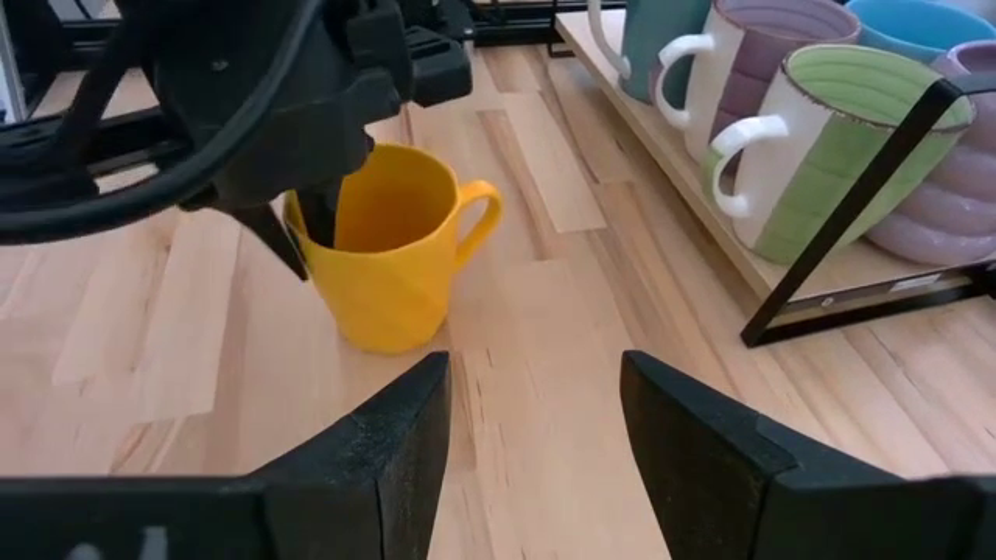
- Looking at the fingertips, which is closer: the yellow mug at 382,277 or the green mug at 845,92?
= yellow mug
